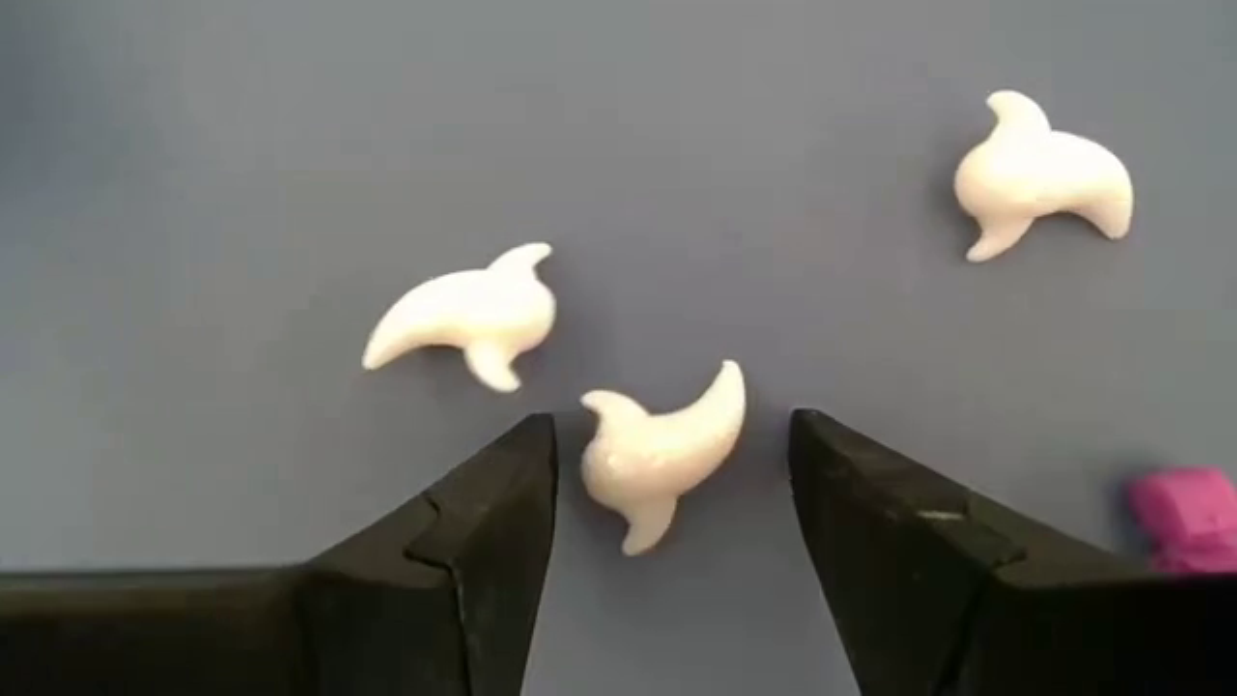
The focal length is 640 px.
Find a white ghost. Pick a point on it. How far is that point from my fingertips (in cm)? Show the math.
Where the fingertips would meet: pixel (678, 455), depth ≈ 10.9 cm
White ghost: pixel (658, 464), depth ≈ 10.3 cm
Ahead = object depth − fingertip depth = 10.3 − 10.9 = -0.6 cm
Right of the fingertips ≈ -0.4 cm
Down from the fingertips ≈ 0.0 cm
Distance = √(ahead² + right² + down²) = √((-0.6)² + (-0.4)² + 0.0²) = 0.7 cm
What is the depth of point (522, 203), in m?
0.112
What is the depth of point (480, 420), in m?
0.112
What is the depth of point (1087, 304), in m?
0.109
